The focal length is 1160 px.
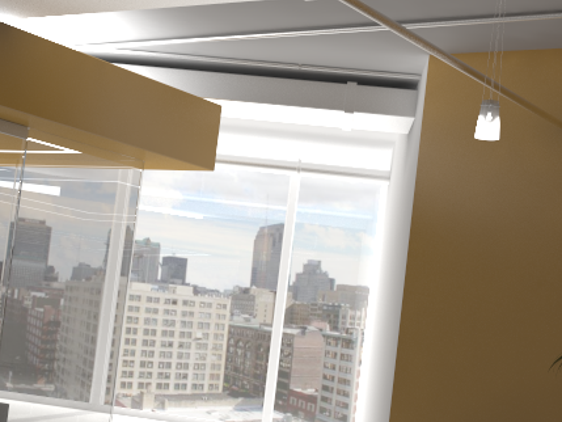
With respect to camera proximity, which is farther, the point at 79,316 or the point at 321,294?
the point at 321,294

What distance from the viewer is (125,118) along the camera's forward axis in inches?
433

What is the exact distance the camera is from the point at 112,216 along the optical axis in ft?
38.2

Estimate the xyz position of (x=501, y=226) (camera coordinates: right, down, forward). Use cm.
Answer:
(196, 14, 1082)

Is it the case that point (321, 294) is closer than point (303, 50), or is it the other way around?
point (303, 50)

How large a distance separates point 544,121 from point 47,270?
473cm

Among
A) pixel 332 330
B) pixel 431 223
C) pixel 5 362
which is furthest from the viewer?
pixel 332 330

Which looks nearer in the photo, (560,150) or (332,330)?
(560,150)

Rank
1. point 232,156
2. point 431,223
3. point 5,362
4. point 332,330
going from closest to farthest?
point 5,362
point 431,223
point 232,156
point 332,330

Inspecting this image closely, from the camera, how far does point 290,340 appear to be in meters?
19.2

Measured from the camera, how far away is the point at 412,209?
11.3 meters

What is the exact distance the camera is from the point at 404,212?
1251 centimetres

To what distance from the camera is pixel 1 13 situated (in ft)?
31.4

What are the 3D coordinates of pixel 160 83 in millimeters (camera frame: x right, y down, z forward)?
(-1187, -1261, 11440)

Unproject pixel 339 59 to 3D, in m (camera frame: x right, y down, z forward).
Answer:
(0.58, -1.53, 11.99)

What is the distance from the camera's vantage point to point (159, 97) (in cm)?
1143

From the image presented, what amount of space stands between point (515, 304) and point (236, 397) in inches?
363

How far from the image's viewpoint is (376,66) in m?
12.1

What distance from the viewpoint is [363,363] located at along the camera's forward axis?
18.5 m

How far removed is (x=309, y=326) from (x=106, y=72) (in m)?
9.31

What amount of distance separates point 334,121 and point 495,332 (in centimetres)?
354

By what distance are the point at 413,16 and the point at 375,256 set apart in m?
8.91

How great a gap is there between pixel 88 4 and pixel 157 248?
422 inches
